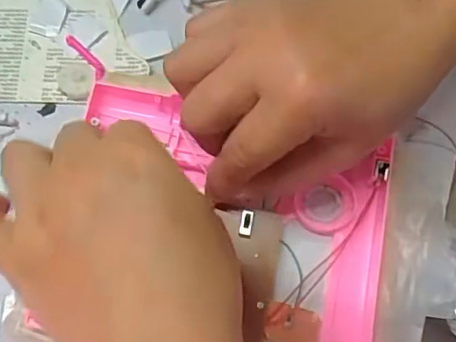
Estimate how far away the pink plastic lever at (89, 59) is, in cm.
35.3
